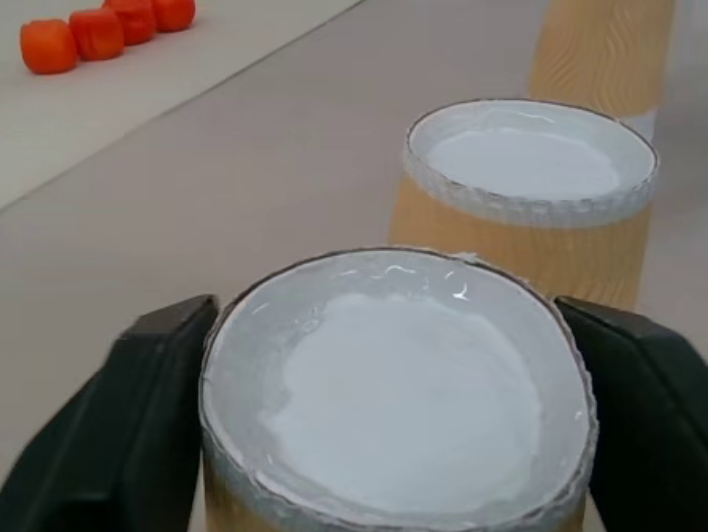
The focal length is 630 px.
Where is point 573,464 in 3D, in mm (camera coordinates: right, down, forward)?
(25, 23, 72)

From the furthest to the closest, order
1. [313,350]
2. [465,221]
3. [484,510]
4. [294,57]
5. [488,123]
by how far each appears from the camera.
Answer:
[294,57] → [488,123] → [465,221] → [313,350] → [484,510]

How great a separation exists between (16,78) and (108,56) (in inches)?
2.55

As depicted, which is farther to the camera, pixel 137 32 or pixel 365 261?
pixel 137 32

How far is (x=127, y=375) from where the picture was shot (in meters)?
0.073

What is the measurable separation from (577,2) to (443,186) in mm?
218

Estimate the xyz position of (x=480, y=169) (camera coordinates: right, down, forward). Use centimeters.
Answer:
(2.6, -2.0, 13.2)

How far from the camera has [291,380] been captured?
0.083 meters

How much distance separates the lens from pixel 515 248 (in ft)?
0.395

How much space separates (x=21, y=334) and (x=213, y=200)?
104 millimetres

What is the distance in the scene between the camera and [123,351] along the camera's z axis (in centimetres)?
7.8

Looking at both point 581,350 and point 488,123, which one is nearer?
point 581,350

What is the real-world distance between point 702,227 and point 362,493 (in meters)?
0.247

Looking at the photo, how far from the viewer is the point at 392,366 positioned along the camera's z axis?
0.086 metres

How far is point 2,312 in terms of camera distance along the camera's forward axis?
0.221 metres

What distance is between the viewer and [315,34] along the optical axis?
497 mm

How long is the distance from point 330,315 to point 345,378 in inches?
0.48

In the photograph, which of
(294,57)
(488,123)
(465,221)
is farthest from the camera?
(294,57)

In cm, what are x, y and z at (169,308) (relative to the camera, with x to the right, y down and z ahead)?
(-2.8, 0.7, 9.5)

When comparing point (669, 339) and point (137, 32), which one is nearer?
point (669, 339)

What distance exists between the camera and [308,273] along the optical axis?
0.097 m

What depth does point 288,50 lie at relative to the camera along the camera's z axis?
1.524 feet
